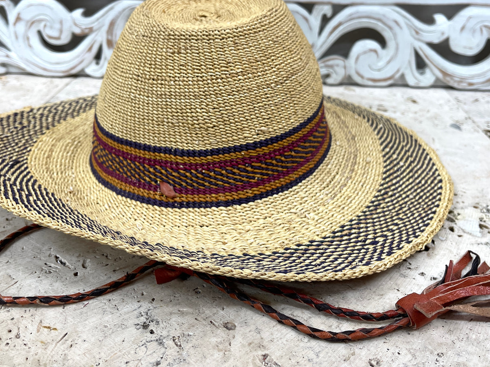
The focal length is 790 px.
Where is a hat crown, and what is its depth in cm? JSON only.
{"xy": [210, 71], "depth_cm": 60.7}
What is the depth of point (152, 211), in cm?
62.6
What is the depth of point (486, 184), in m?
0.749
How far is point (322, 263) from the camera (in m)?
0.589
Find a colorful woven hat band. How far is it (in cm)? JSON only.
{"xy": [209, 167], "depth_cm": 61.7}
